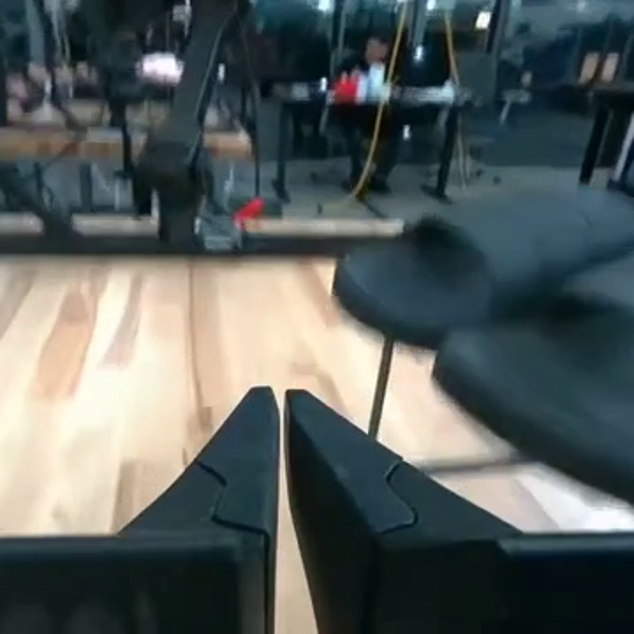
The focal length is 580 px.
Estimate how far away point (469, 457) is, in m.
0.420
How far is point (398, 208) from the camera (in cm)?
442.1
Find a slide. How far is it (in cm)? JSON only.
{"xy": [478, 261], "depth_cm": 23.8}
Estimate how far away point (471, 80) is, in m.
4.500
